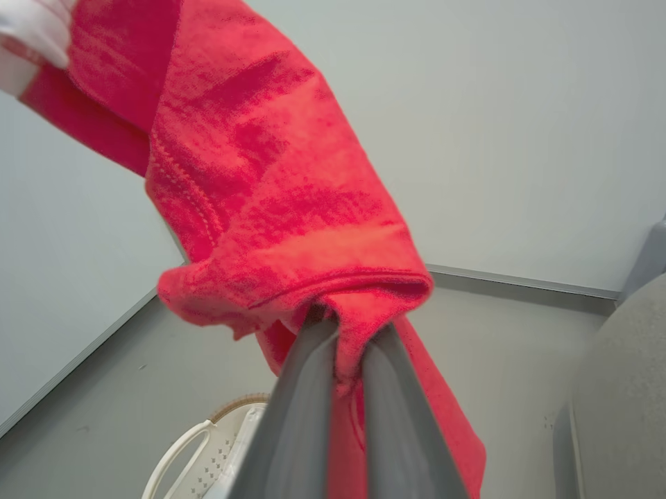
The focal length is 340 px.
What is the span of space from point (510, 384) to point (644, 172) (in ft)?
1.309

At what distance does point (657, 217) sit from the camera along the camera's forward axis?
52.7cm

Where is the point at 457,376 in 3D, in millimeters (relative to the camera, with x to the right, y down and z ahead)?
(231, 235, 614)

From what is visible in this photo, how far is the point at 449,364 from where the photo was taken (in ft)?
2.089

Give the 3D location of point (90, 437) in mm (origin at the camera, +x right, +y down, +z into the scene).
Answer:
(-454, 351, 605)

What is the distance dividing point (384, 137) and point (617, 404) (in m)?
0.520

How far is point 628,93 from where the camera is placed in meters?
0.464

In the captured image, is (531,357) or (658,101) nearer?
(658,101)

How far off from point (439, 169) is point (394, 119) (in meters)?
0.120

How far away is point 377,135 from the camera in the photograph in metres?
0.644

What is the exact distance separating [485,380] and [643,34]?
553 millimetres

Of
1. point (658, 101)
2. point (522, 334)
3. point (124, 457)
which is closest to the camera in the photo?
point (658, 101)

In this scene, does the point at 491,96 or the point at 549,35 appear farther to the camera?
the point at 491,96

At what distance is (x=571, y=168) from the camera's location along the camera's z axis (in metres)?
0.545

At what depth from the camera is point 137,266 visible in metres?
0.757

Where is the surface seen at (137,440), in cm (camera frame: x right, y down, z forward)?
(-35.5, 34.6, 59.1)

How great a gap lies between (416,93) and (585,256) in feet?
1.380

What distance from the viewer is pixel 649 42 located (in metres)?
0.427

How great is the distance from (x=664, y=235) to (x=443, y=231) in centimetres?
35.3

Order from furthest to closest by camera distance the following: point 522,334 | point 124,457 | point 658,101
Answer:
point 522,334
point 124,457
point 658,101

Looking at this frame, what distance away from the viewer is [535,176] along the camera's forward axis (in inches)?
22.54

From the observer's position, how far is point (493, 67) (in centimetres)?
51.6

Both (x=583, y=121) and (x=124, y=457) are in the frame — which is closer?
(x=583, y=121)
